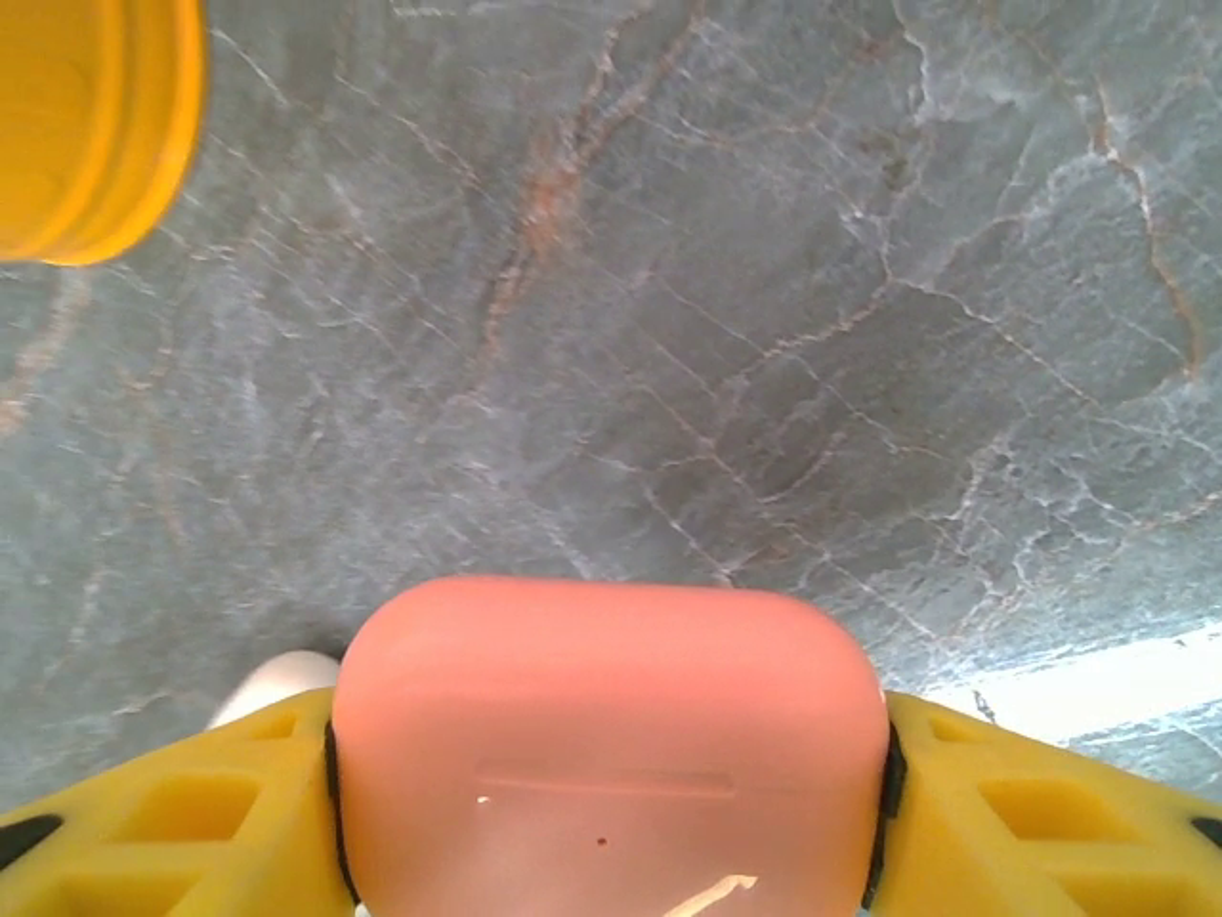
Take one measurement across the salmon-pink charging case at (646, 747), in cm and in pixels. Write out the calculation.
Actual span ≈ 5.5 cm
Endpoints: (338, 747), (886, 747)
Span in pixels = 886 - 338 = 548 px
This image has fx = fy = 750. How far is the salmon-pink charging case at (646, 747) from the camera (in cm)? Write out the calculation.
Depth = focal length · actual span / span in pixels = 750 · 5.5 / 548 = 7.5 cm
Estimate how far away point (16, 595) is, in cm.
20.8
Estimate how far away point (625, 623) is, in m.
0.07
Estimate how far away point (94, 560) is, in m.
0.19
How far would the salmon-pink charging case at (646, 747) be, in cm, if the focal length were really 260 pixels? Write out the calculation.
Depth = focal length · actual span / span in pixels = 260 · 5.5 / 548 = 2.6 cm
